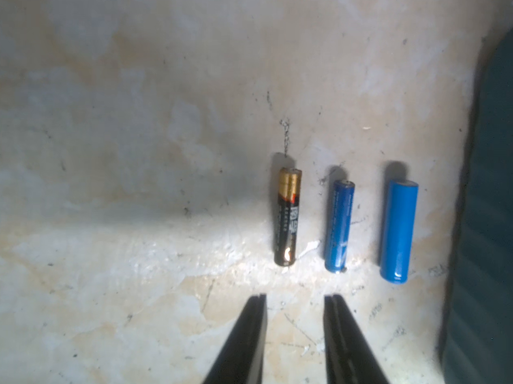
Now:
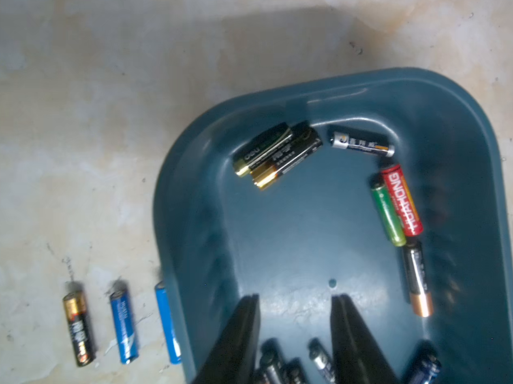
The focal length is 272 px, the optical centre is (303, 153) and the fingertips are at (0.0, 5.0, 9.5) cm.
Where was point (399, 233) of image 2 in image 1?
out of view
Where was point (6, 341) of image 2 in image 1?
[181, 215]
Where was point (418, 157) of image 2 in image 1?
out of view
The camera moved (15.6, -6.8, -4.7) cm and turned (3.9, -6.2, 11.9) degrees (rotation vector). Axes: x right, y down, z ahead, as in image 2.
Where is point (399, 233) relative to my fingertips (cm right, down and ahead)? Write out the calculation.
In image 1: out of view, so can't triangulate
Depth: about 18.7 cm
Right of the camera: about 6.6 cm
Down from the camera: about 5.1 cm
Offset = (right, down, depth) - fingertips = (6.6, 5.1, 18.7) - (0.0, 5.0, 9.5) = (6.6, 0.1, 9.2) cm
Between the fingers? no
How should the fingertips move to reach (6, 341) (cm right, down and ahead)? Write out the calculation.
In image 1: (181, 215)
Lens distortion: small
Corrected for the turn = (181, 215) rotated by (-3.9, 6.2, -11.9) degrees = (229, 252)
Parallax in x = 229 - 6 = 223 px
Pixels from centre = 229 - 303 = -74 px
Depth = (focal length * move right - pixels from centre * move ahead) / parallax = (272 * 15.6 - (-74) * (-4.7)) / 223 = (4243.2 - 347.8) / 223 = 3895.4 / 223 = 17.5 cm
Right of the camera: about -19.2 cm
Down from the camera: about 11.4 cm
Offset = (right, down, depth) - fingertips = (-19.2, 11.4, 17.5) - (0.0, 5.0, 9.5) = (-19.2, 6.4, 8.0) cm
Between the fingers? no
